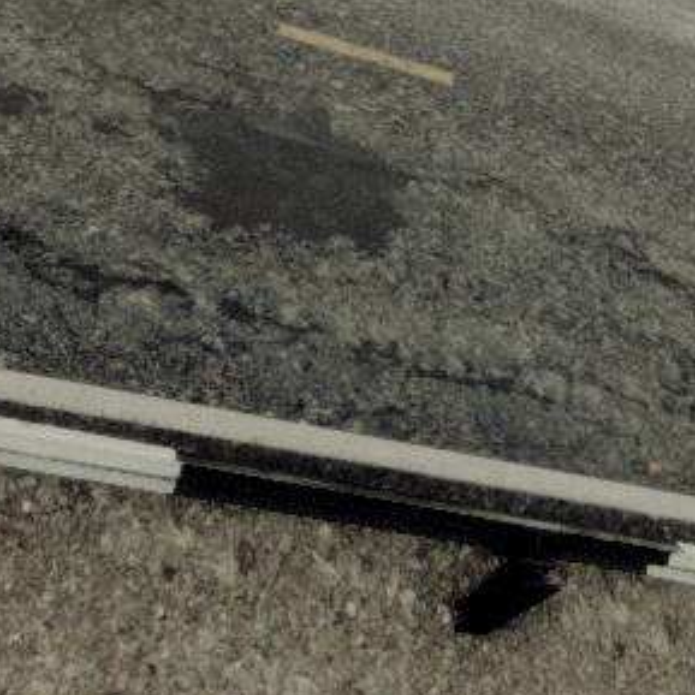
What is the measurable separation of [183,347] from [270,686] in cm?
184

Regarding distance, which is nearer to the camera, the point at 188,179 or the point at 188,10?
the point at 188,179

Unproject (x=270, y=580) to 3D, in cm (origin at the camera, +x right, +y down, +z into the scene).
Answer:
(-39, 119, 392)

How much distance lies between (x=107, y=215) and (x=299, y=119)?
5.66ft

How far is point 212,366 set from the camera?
4.34m

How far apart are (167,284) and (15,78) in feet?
6.14

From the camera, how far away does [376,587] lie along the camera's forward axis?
406 centimetres

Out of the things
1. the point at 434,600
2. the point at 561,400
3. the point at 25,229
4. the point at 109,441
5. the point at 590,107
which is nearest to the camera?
the point at 109,441

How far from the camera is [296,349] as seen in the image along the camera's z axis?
180 inches

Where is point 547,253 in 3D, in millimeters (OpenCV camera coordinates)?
(1472, -690, 5645)

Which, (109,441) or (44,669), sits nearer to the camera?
(109,441)

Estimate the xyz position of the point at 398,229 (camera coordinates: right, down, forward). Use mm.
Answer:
(355, -817, 5333)

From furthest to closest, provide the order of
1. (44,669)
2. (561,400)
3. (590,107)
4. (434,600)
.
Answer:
(590,107)
(561,400)
(434,600)
(44,669)

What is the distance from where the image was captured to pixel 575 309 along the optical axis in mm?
5419

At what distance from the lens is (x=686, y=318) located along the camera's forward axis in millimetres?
5700

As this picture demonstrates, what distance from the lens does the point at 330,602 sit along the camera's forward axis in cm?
395

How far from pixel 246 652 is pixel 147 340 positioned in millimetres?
1744

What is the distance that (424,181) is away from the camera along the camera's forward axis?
5.68 m

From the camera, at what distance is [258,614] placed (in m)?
3.81

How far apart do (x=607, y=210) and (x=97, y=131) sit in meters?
3.89

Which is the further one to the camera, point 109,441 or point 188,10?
point 188,10

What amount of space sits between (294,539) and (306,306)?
1.44 metres

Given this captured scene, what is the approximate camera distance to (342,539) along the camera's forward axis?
13.6 ft
